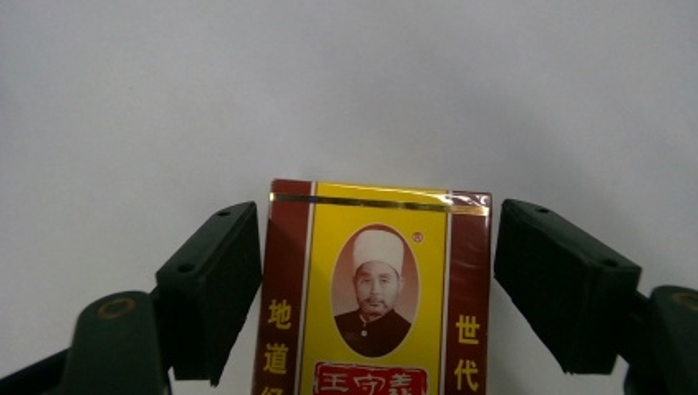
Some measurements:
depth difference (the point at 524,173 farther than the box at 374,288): 2.5 cm.
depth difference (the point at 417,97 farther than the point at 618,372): 3.1 cm.
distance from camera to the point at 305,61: 12.6 cm.
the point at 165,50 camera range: 12.8 cm.
